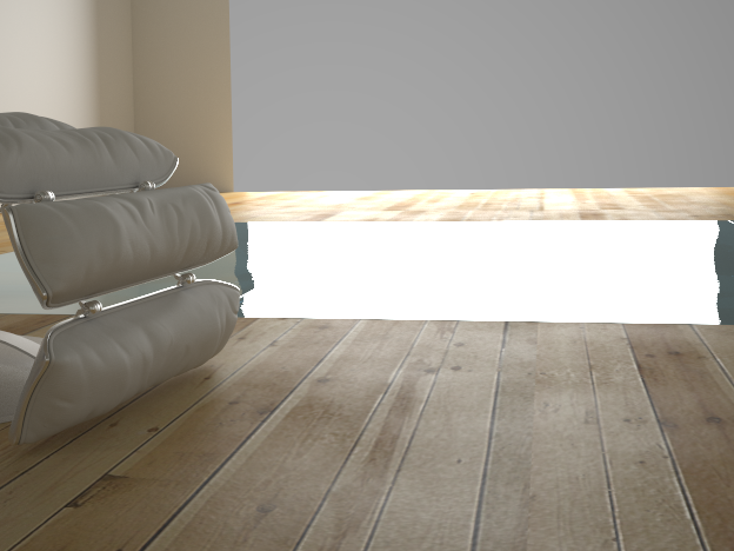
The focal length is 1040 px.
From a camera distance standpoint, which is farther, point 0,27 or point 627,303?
point 0,27

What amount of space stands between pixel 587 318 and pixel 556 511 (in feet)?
3.61

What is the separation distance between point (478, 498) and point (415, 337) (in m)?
0.86

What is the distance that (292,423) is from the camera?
139 centimetres

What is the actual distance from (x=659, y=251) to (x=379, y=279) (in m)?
1.02

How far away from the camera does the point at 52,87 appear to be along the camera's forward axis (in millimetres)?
6180

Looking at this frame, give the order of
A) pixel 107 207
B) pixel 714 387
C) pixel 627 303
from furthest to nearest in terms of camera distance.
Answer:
pixel 627 303, pixel 714 387, pixel 107 207

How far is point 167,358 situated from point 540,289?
4.12ft

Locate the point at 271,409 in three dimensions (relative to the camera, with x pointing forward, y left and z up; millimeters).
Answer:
(1460, 133, -183)

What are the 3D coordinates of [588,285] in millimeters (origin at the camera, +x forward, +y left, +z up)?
(2569, -538, -22)

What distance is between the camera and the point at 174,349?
1.50 meters

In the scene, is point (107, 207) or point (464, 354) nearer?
point (107, 207)

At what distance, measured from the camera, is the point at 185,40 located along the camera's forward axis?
7293 mm

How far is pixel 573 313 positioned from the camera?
2177mm

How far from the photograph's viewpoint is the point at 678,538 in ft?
3.25

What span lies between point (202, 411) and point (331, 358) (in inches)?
14.6

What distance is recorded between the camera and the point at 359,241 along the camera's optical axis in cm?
371

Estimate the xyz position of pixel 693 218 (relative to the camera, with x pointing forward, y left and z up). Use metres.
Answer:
(4.46, -1.38, 0.24)

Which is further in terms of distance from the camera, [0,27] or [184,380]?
[0,27]

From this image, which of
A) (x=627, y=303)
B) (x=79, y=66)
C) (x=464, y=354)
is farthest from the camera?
(x=79, y=66)

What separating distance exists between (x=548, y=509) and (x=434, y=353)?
2.46ft

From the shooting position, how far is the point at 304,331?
2029 mm

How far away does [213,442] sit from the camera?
1.31 m
